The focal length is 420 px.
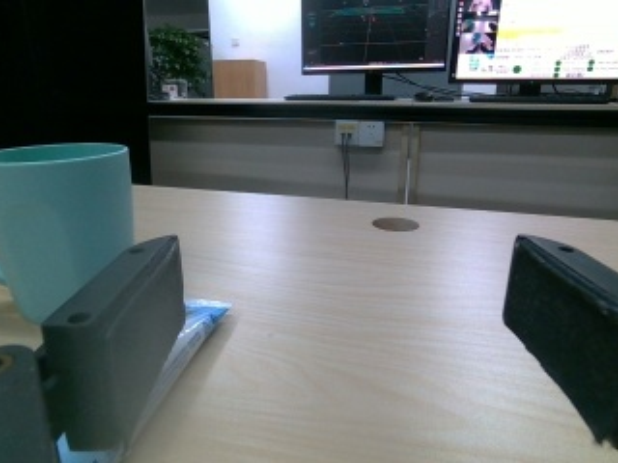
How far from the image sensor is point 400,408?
18.9 cm

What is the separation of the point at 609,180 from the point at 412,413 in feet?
4.82

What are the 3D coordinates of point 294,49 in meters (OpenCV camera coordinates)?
(-0.090, -1.132, 2.593)

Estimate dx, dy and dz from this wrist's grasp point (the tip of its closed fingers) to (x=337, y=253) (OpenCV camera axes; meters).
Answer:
(0.016, 0.013, 0.255)

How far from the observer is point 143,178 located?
1.63m

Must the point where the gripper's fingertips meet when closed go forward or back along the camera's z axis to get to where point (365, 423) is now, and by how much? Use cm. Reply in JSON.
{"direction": "forward", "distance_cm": 6.9}

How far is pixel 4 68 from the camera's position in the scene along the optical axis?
1.26 metres

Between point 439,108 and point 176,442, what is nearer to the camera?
point 176,442

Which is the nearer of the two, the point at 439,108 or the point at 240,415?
the point at 240,415

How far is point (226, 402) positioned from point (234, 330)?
2.38 inches

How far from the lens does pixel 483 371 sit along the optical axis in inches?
8.42

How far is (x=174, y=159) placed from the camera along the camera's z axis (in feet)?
5.52

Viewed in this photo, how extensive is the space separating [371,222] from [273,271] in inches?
6.26

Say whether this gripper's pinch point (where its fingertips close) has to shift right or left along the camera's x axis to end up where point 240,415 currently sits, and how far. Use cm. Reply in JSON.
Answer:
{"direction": "left", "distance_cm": 3.9}

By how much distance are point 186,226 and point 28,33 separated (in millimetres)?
1165

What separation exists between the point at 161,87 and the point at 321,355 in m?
1.88

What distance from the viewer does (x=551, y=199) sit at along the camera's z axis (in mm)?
1382

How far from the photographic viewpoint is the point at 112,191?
247 millimetres

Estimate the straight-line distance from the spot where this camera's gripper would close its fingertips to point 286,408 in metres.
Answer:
0.11

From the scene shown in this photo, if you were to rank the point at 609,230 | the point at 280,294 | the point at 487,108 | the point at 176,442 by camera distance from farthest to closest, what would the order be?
the point at 487,108, the point at 609,230, the point at 280,294, the point at 176,442

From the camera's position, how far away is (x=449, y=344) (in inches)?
9.33

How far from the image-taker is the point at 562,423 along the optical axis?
18.0 centimetres

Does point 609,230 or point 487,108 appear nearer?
point 609,230

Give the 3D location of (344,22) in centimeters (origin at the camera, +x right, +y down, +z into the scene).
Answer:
(14.4, -84.9, 169.1)

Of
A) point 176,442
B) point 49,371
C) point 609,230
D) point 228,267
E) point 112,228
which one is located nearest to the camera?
point 49,371

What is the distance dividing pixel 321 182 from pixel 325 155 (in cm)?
10.0

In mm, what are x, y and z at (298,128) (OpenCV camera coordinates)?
(-39, -372, 1511)
